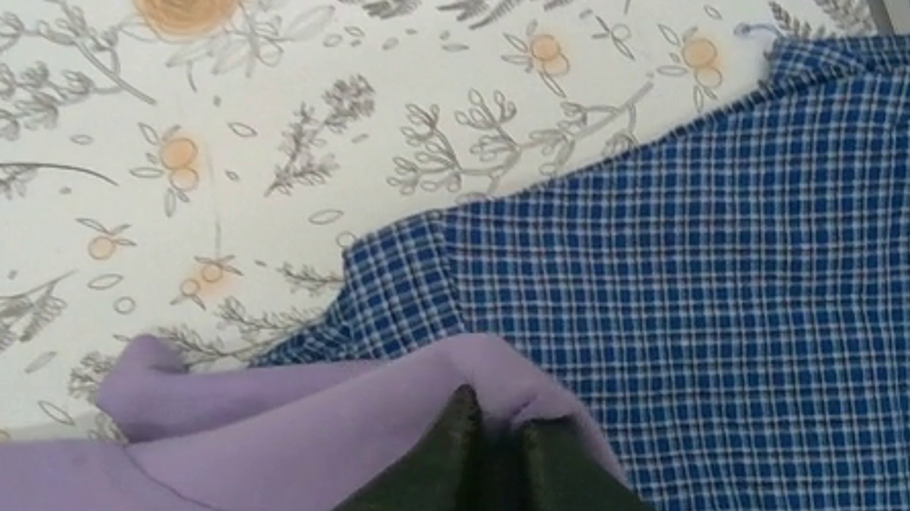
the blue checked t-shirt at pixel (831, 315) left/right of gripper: right
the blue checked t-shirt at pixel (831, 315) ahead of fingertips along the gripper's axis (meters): 0.074
